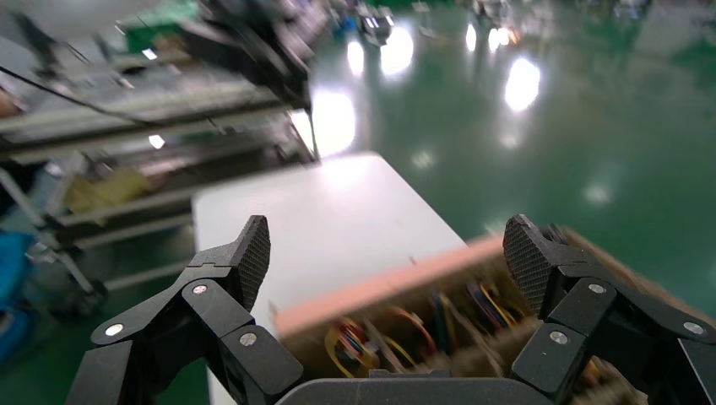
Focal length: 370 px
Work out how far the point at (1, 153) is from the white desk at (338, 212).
Approx. 1.03 m.
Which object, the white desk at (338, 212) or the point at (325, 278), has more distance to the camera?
The white desk at (338, 212).
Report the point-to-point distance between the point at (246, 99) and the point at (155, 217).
Approx. 0.61 m.
